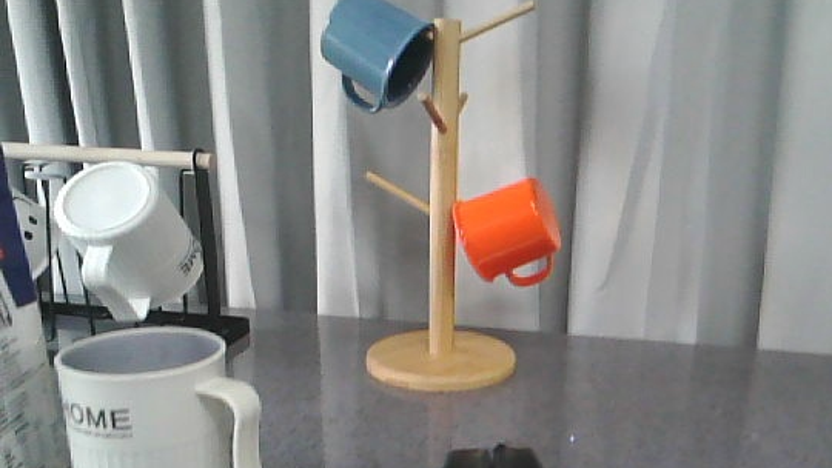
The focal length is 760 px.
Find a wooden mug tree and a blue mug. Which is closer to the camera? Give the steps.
Wooden mug tree: pixel (439, 357), depth ≈ 65.8 cm
Blue mug: pixel (375, 42), depth ≈ 58.5 cm
Comparison: 58.5 < 65.8
Answer: blue mug
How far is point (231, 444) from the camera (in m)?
0.420
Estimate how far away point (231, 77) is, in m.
0.757
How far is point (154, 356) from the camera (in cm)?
44.5
